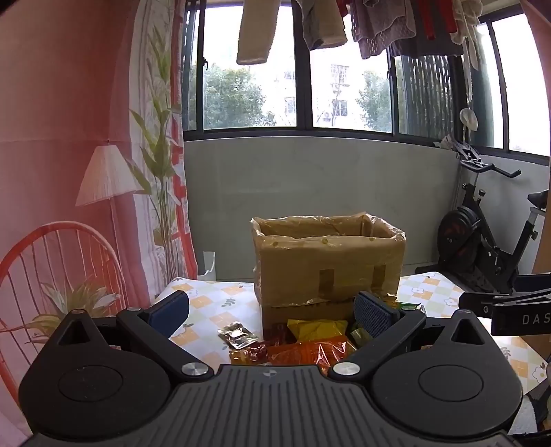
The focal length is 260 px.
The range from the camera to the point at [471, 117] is 147.8 centimetres.
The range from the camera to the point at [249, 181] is 163.4 centimetres.
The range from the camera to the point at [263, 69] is 155.6 centimetres.
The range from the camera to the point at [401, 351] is 6.8 centimetres.
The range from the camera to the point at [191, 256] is 101.1 centimetres.
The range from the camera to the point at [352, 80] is 161.5 centimetres.
